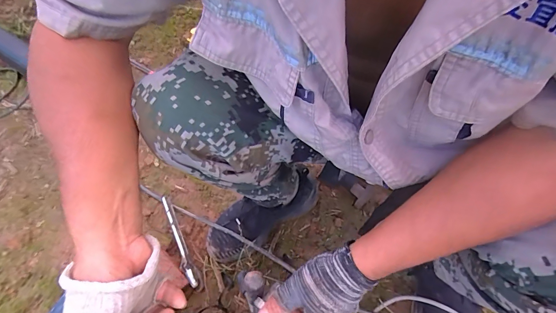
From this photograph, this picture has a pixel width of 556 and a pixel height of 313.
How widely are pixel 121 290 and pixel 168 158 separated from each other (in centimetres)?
13.7

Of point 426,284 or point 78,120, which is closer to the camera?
point 78,120

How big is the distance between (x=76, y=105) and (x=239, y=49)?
0.524 feet

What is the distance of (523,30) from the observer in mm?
202

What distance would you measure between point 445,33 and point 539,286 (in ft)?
0.79

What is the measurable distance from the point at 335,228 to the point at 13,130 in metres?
0.95

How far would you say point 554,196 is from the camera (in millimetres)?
259

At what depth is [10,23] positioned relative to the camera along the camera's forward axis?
133.6 cm

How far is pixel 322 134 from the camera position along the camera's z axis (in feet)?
1.05

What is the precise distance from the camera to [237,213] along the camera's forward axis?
0.70 m

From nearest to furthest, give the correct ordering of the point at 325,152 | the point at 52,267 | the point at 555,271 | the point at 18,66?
the point at 555,271 < the point at 325,152 < the point at 52,267 < the point at 18,66

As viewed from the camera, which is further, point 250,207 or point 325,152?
point 250,207

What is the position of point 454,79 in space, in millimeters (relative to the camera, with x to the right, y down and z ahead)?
(131, -57, 242)

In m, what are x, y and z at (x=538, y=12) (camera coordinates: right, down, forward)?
(0.154, -0.085, 0.192)

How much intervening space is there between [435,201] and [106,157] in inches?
12.41

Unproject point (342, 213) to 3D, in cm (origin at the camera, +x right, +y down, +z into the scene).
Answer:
(15.5, 13.6, 77.8)

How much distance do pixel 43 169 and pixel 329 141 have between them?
86.3 centimetres

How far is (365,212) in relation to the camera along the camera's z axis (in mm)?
782

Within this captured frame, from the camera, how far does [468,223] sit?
0.29 metres

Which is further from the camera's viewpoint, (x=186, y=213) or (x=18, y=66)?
(x=18, y=66)

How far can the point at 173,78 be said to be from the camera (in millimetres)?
329

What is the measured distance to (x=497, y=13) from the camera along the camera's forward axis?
6.97 inches

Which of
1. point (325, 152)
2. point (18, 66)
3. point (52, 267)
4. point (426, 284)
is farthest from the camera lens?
point (18, 66)
